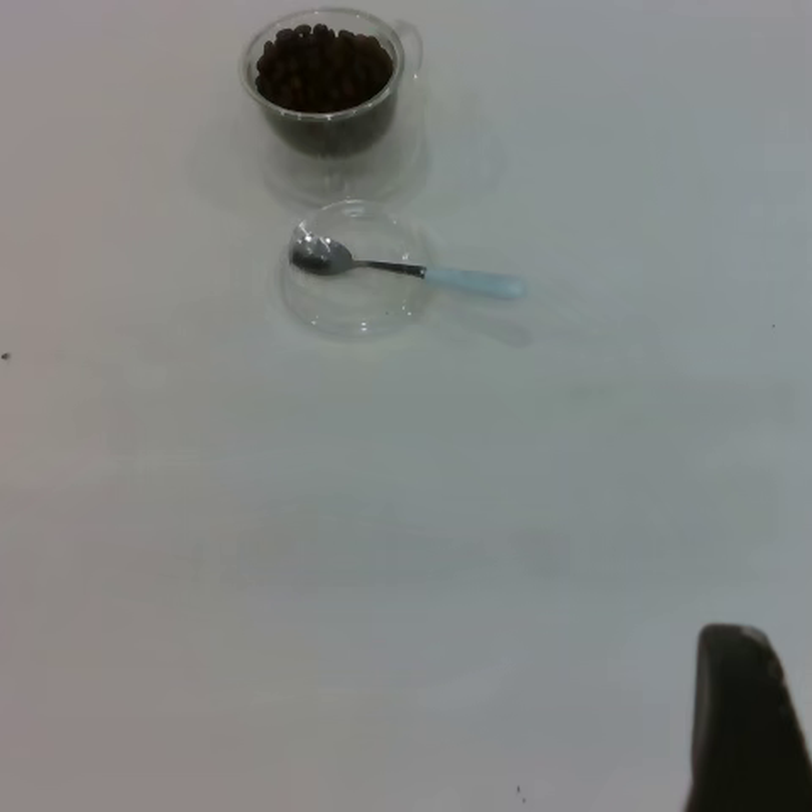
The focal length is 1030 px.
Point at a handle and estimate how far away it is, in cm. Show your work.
Position in the image: (498, 286)
Opposite edges: (426, 277), (525, 289)
Size in pixels = √((525 - 426)² + (289 - 277)²) = 100 px
Actual size ≈ 5.6 cm
Distance = focal length × actual size / size in pixels = 1030 × 5.6 / 100 = 57.7 cm
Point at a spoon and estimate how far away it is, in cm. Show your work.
Position in the image: (318, 254)
Opposite edges: (291, 248), (514, 297)
Size in pixels = √((514 - 291)² + (297 - 248)²) = 228 px
Actual size ≈ 12.7 cm
Distance = focal length × actual size / size in pixels = 1030 × 12.7 / 228 = 57.4 cm
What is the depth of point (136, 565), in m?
0.48
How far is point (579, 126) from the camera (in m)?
0.64
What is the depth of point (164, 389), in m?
0.53
